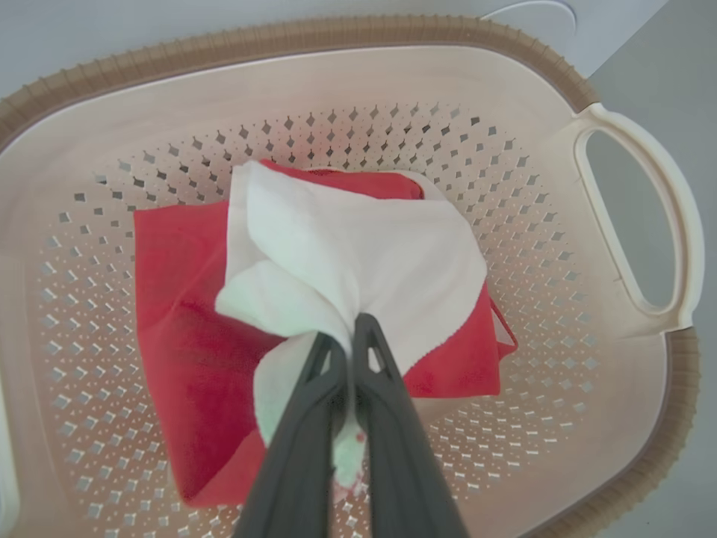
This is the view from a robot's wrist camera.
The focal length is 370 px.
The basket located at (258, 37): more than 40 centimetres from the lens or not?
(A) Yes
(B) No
B

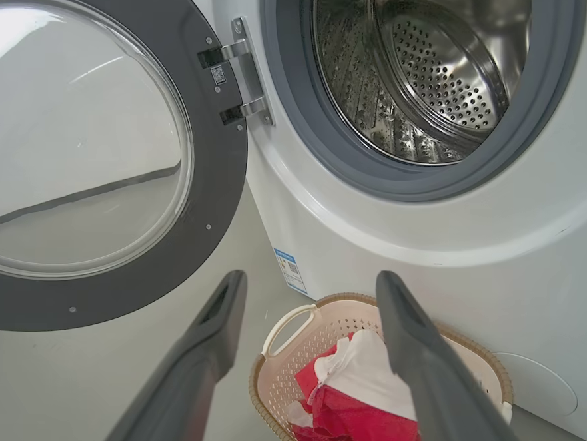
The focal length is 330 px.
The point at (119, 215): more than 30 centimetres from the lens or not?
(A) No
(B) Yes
B

